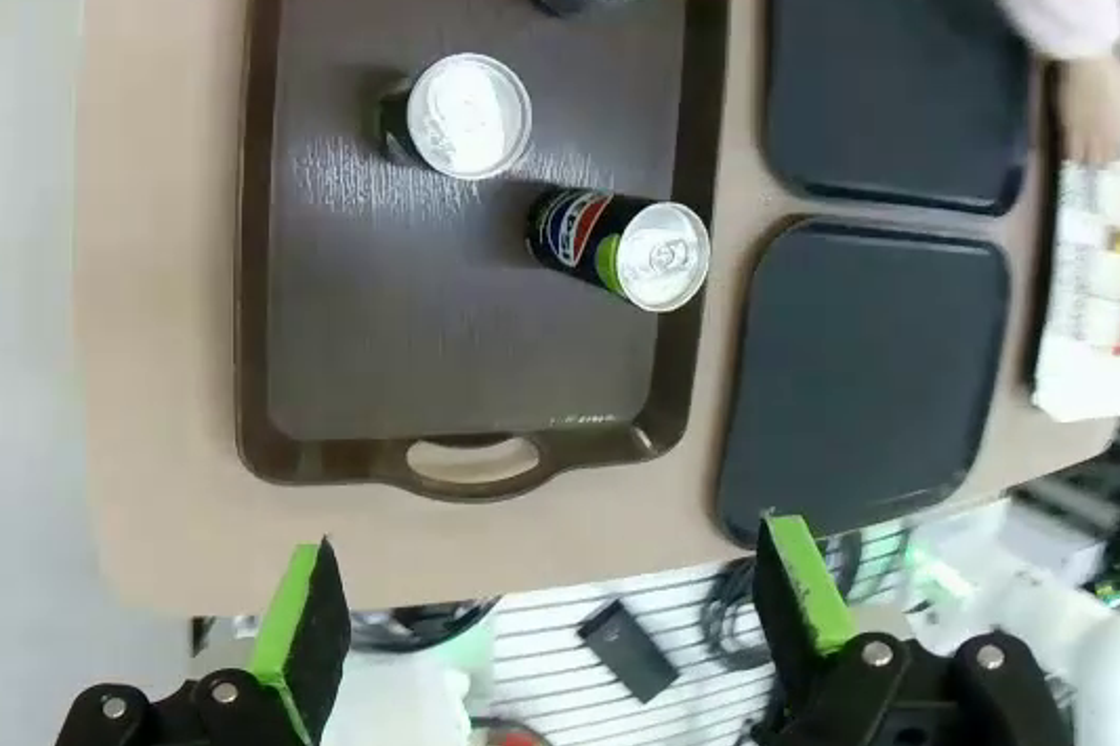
* **width of the slim can near (641, 251):** 2 inches
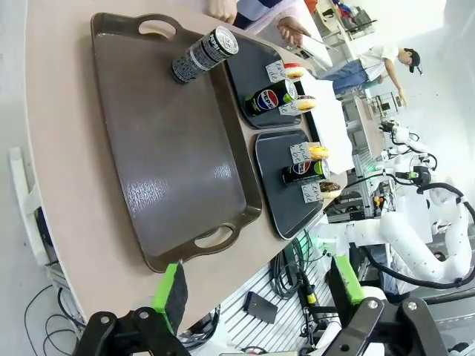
* **width of the black can near (279, 93):** 2 inches
